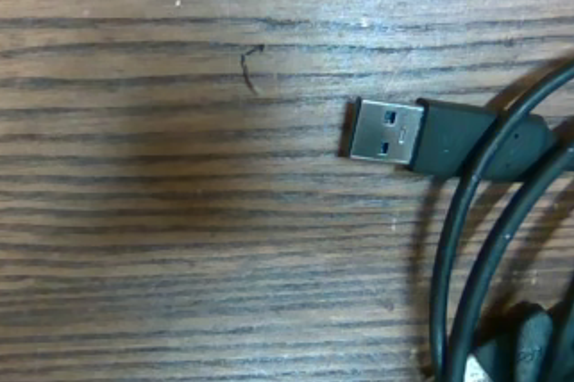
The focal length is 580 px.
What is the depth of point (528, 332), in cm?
12.8
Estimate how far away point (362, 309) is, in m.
0.130
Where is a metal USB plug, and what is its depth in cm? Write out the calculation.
Pixel: (390, 124)
Endpoints: (355, 129), (416, 135)
Apparent size = sqrt((416 - 355)^2 + (135 - 129)^2) = 61 px
True size ≈ 1.2 cm
Distance from the camera = focal length * true size / apparent size = 580 * 1.2 / 61 = 11.4 cm
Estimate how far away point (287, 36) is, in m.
0.118
